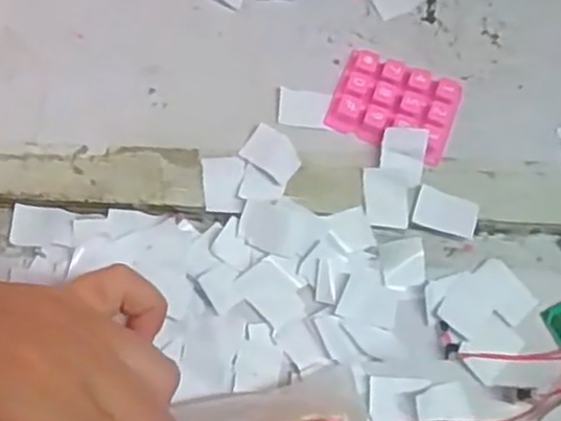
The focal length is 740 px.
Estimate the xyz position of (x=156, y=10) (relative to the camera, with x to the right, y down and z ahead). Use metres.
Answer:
(-0.067, -0.107, 0.392)

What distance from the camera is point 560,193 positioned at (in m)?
0.385

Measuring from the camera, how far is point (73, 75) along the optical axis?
0.368 m

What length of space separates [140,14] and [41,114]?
0.080 metres

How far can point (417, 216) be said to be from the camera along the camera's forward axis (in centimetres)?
36.5

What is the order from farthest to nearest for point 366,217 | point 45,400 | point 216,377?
point 366,217 > point 216,377 > point 45,400

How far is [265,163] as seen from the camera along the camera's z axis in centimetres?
36.1

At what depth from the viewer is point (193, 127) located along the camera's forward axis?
366 millimetres

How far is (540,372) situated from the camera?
1.164ft

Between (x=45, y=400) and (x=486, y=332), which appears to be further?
(x=486, y=332)

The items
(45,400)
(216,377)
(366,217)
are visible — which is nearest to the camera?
(45,400)

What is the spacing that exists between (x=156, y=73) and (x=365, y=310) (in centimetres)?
15.7

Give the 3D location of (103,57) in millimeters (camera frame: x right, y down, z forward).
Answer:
(-91, -79, 376)

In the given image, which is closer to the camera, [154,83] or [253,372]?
[253,372]

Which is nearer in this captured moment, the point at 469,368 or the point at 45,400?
the point at 45,400

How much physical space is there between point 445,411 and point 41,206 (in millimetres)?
207

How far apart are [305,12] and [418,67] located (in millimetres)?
66

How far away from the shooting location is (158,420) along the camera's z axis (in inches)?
9.65

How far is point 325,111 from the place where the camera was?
1.243ft

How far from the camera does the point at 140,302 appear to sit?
0.914 feet

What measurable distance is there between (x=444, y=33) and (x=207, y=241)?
17.4 centimetres

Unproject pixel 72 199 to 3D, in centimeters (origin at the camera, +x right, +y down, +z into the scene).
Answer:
(-9.8, -0.5, 34.1)

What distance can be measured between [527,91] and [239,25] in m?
0.153
